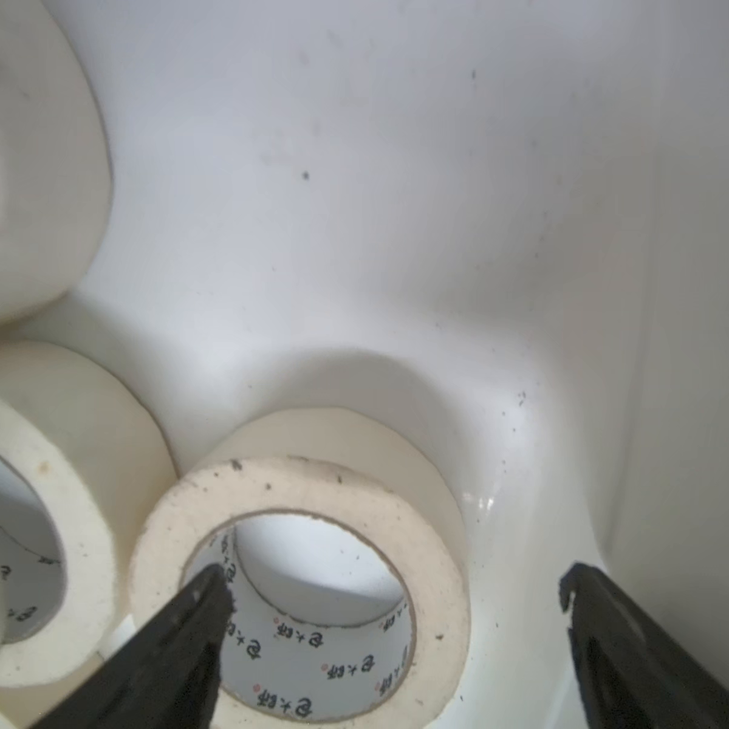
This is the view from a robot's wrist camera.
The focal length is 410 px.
**Moving the topmost roll located at x=8, y=244 which way, left or right, would make it less off-centre in the picture?**
right

**If you stood in front of the camera looking at it, would the topmost roll located at x=8, y=244 be on your left?**
no

**Which side of the tape roll located at x=16, y=416 is its far side from the gripper, right or left, as the camera sees it?**
left

